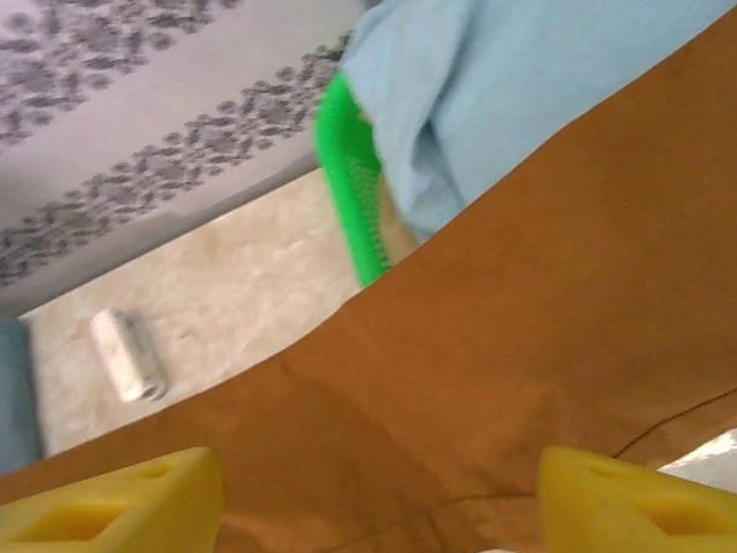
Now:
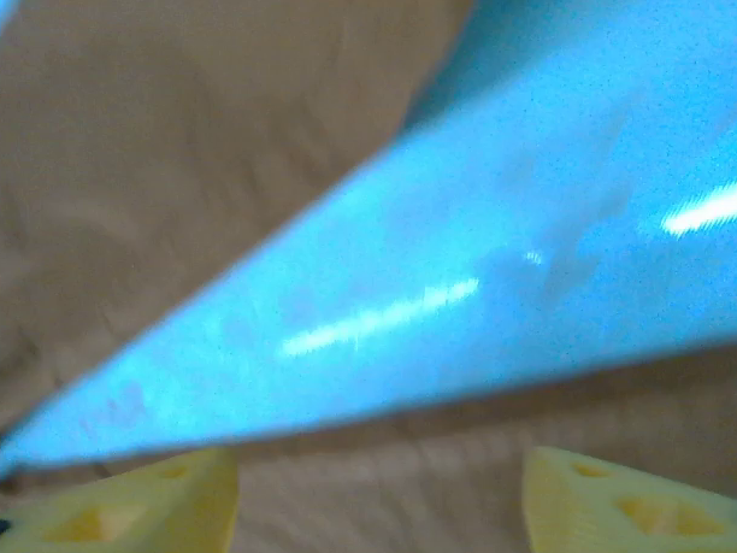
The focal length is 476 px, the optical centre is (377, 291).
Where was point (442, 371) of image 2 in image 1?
out of view
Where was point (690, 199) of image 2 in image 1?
out of view
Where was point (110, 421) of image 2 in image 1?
out of view
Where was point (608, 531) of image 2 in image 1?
on the gripper
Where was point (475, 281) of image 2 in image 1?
out of view
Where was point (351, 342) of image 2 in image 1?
out of view
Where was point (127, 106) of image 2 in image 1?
[298, 460]
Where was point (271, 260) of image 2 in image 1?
out of view
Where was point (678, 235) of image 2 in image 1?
out of view
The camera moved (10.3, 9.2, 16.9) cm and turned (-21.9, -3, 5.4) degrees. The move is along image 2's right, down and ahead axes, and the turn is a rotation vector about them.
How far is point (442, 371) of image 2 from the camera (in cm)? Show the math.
Same point in image 1: out of view, so can't triangulate
Depth ≈ 21.4 cm
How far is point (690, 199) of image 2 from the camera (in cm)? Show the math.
Same point in image 1: out of view, so can't triangulate
Depth ≈ 16.7 cm
